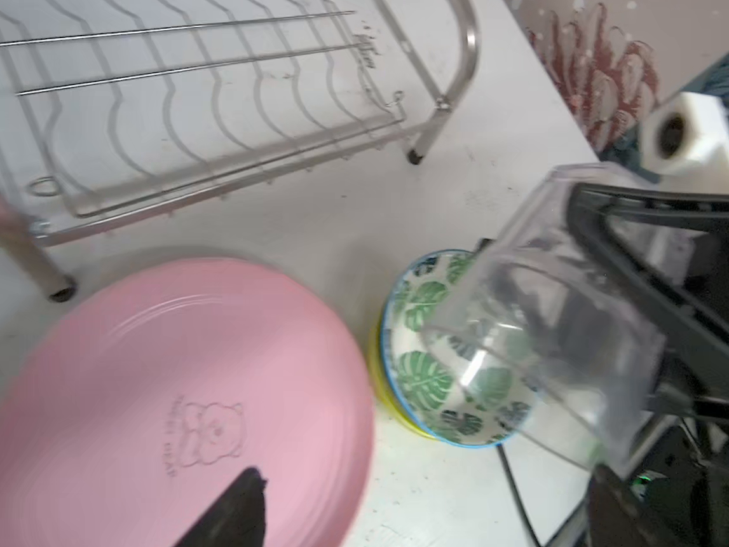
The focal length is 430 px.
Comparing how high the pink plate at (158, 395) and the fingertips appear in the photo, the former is higher.
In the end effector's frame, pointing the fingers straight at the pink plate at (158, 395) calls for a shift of 159 mm left and 108 mm down.
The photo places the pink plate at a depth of 260 mm.
